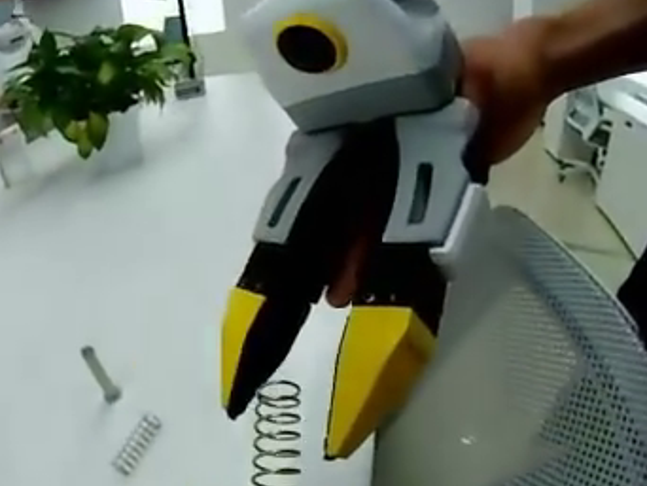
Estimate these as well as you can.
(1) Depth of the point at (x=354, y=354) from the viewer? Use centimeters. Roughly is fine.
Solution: 11 cm
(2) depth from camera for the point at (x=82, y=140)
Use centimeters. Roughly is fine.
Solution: 64 cm
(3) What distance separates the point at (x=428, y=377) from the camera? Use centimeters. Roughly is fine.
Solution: 29 cm
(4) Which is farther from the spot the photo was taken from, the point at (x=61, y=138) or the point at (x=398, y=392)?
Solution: the point at (x=61, y=138)
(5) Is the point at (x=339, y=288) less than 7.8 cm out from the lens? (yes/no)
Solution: no
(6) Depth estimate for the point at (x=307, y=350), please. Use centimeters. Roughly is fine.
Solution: 33 cm
